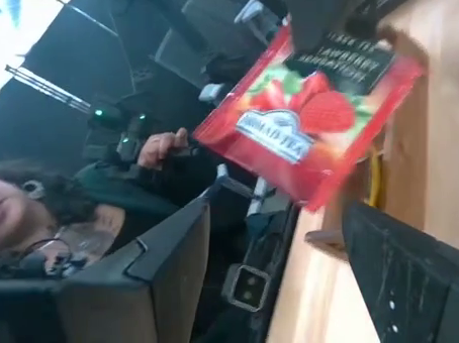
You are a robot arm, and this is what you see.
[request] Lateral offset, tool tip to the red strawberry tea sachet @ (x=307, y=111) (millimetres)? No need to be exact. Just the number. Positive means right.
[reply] +14
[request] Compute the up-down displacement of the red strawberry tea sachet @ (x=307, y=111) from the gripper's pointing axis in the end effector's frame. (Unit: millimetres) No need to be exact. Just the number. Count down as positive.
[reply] -26
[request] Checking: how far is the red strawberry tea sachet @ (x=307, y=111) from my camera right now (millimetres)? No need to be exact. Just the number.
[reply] 140
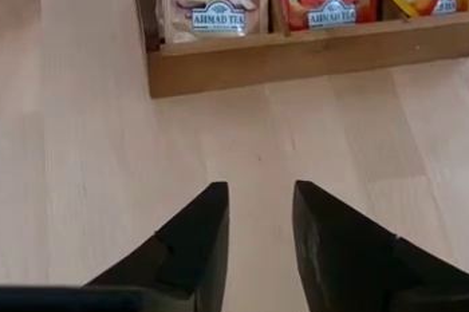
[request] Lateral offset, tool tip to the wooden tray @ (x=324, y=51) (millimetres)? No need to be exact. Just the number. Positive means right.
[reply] +55
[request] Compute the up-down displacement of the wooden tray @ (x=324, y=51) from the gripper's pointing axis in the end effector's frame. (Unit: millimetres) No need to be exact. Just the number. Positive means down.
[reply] -8
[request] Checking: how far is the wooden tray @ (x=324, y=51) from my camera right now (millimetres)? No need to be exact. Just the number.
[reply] 271
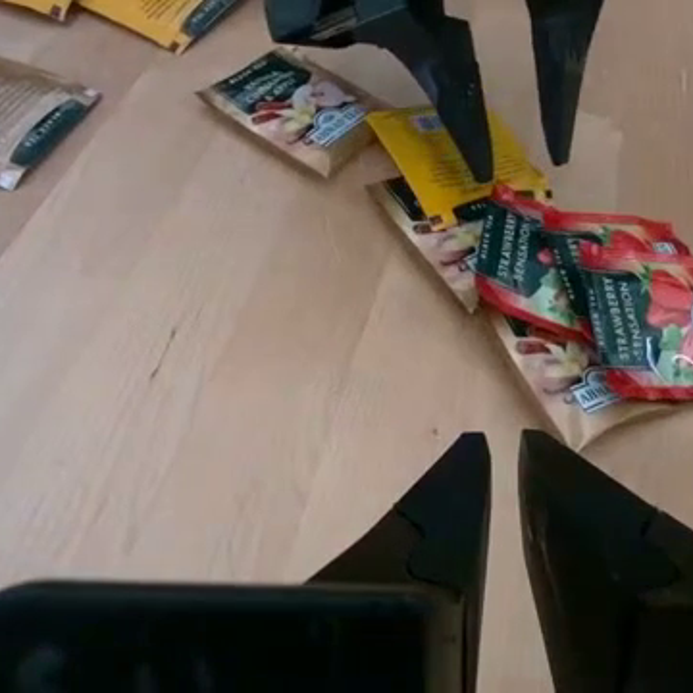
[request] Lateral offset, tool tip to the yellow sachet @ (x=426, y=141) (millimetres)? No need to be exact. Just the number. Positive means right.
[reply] -11
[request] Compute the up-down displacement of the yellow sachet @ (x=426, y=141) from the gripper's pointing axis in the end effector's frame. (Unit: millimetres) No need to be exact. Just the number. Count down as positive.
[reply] -49
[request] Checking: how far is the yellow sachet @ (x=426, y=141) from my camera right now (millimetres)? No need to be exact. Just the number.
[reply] 288
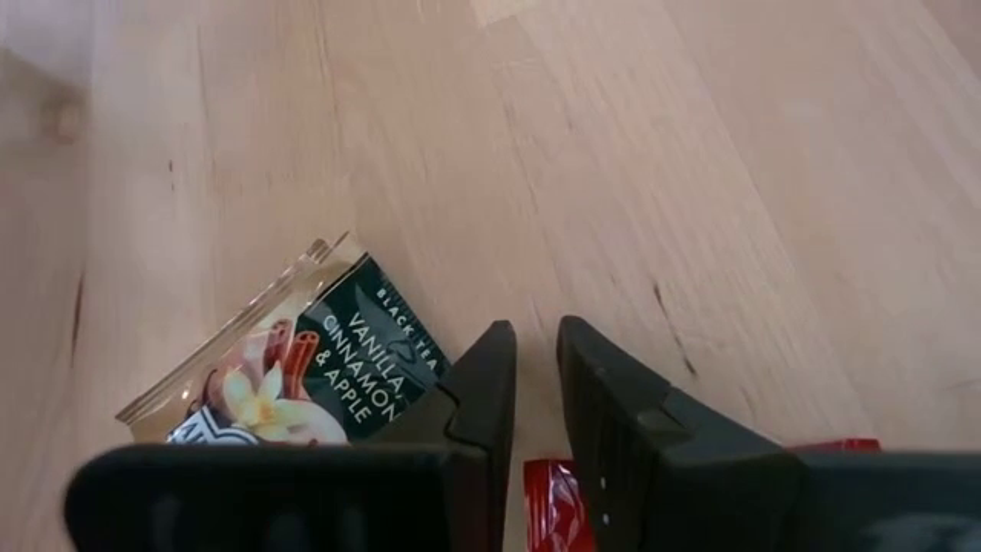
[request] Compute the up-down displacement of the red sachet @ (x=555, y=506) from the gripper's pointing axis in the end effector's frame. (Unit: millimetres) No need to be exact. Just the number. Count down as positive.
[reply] +14
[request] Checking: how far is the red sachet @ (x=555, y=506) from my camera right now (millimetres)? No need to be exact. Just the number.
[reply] 89
